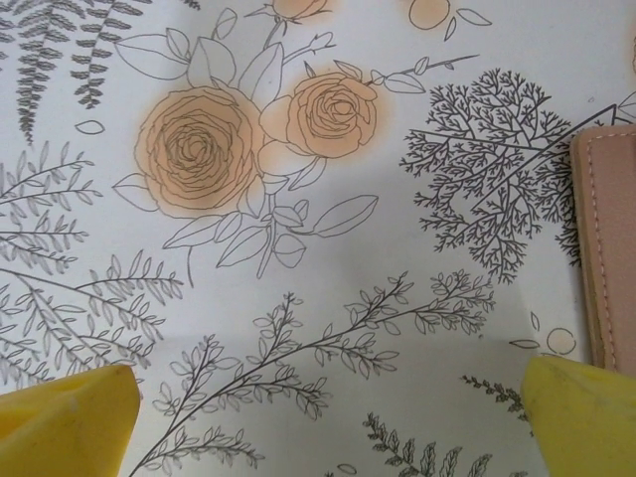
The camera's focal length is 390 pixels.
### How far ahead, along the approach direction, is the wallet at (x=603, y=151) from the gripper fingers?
Around 3.4 cm

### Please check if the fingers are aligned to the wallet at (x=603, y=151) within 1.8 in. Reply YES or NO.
NO

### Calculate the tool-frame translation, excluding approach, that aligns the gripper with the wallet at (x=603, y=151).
Right 7.4 cm; up 4.8 cm

